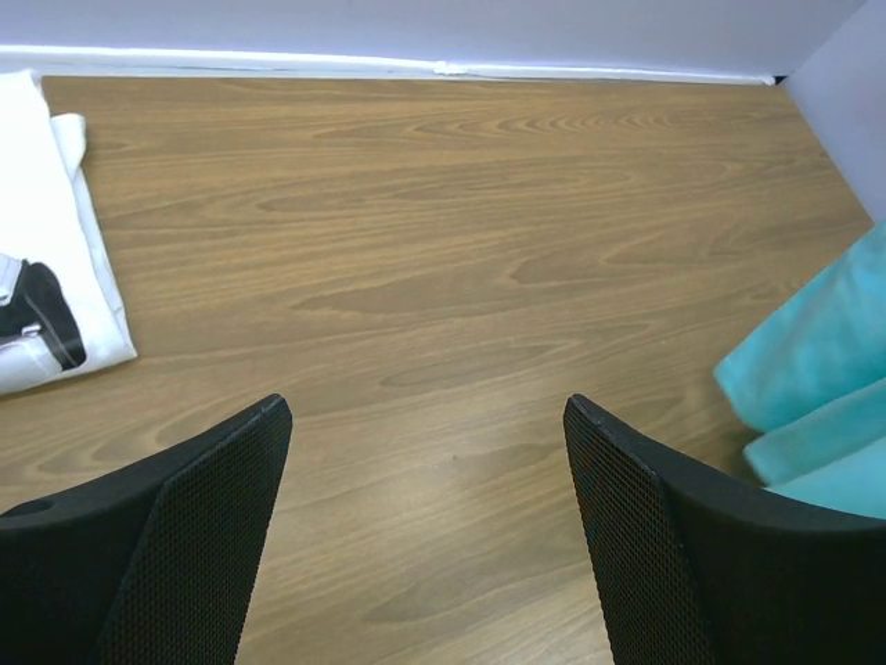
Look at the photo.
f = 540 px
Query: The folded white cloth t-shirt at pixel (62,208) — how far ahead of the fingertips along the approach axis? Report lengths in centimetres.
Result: 20.2 cm
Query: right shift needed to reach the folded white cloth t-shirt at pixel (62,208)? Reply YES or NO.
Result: NO
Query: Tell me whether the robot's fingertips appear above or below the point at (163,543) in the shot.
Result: above
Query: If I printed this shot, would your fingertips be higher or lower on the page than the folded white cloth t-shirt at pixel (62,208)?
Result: lower
